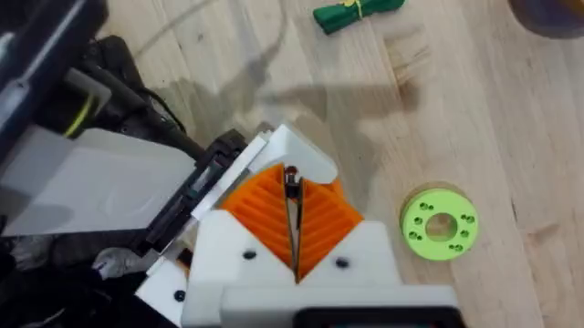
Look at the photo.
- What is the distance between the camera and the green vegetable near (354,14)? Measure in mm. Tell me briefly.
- Estimated at 366 mm.
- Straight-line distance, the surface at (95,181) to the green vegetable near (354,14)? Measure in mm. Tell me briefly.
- Looks like 314 mm.
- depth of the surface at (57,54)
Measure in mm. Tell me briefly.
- Depth: 103 mm.
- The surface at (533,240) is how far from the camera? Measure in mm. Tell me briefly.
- That's 417 mm.
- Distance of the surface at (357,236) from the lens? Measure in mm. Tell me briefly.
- That's 148 mm.
